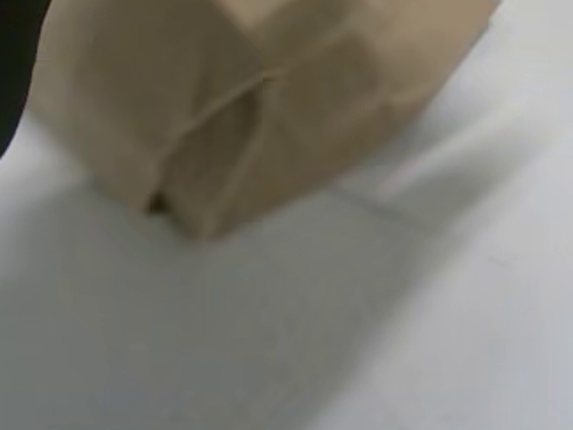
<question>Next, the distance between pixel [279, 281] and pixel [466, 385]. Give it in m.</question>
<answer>Roughly 0.058m</answer>
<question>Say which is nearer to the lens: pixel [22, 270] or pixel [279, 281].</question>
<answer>Pixel [22, 270]</answer>
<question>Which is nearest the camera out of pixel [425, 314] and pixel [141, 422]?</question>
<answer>Pixel [141, 422]</answer>
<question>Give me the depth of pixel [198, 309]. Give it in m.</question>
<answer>Roughly 0.164m</answer>
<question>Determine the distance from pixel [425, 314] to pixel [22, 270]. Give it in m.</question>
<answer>Roughly 0.103m</answer>
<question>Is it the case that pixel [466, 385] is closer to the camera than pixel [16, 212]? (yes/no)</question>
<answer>No</answer>
